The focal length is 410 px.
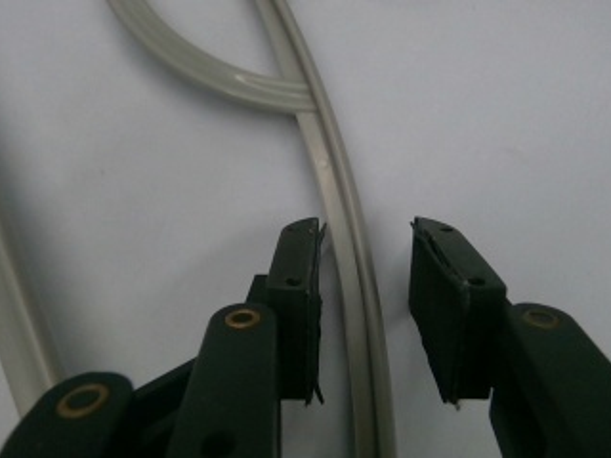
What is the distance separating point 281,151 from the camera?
104 millimetres

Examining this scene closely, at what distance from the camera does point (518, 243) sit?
10.1cm

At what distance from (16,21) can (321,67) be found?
0.085 meters

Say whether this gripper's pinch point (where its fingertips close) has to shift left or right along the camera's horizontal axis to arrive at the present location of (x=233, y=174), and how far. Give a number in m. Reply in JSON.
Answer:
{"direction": "left", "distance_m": 0.033}

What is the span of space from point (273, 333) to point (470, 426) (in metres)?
0.054

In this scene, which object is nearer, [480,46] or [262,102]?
[262,102]

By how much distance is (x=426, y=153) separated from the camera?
10.4cm

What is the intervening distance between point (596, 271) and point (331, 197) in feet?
0.264

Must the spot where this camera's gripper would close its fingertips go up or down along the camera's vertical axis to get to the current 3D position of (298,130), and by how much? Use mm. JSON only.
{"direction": "up", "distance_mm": 32}

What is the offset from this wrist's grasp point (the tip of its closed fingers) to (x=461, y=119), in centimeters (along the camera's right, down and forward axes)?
(3.1, -3.9, 0.9)

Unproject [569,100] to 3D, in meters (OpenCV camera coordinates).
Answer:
(0.084, -0.041, 0.126)

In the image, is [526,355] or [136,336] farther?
[136,336]

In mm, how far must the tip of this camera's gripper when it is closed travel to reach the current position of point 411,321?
26

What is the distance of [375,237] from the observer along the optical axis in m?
0.098

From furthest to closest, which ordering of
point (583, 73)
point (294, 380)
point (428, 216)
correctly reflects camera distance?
point (583, 73), point (428, 216), point (294, 380)

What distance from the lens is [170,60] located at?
10.5 cm

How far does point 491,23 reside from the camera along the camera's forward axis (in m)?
0.133

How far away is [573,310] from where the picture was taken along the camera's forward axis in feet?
0.321

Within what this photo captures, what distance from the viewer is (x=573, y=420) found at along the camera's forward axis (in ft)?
0.159

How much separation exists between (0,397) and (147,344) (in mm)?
30

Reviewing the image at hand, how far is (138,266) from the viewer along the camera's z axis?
9.5 cm

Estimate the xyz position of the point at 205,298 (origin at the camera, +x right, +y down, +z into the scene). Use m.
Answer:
(-0.022, 0.016, 0.094)

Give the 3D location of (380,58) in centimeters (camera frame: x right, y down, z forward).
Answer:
(2.4, -5.3, 12.8)

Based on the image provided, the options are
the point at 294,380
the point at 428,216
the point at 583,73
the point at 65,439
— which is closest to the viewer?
the point at 65,439

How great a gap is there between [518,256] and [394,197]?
34mm

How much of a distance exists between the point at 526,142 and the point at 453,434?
8.6 cm
